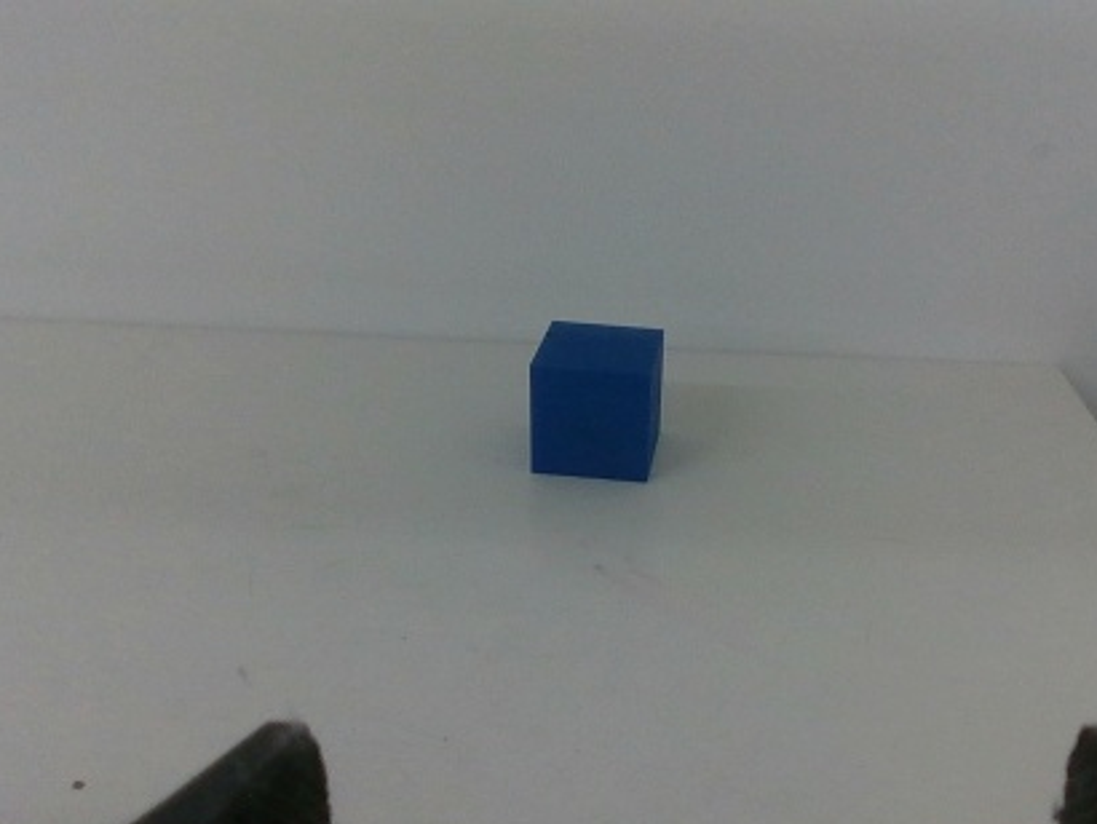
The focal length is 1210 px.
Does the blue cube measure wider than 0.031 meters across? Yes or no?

Yes

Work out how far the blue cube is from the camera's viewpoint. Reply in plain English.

The depth is 0.490 meters.

